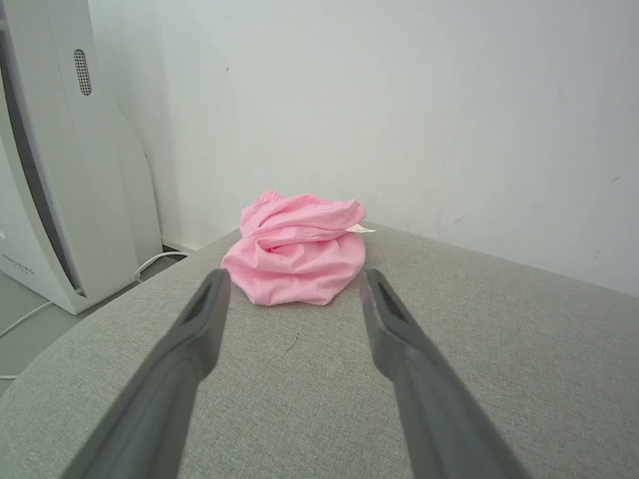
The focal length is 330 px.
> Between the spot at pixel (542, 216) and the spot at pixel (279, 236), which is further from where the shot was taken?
the spot at pixel (542, 216)
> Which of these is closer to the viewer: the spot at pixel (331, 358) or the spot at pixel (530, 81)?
the spot at pixel (331, 358)
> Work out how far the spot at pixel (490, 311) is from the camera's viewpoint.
34 cm
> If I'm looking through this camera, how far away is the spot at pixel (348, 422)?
23 cm
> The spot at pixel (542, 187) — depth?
57 cm
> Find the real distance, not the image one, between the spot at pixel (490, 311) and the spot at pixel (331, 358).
19 cm
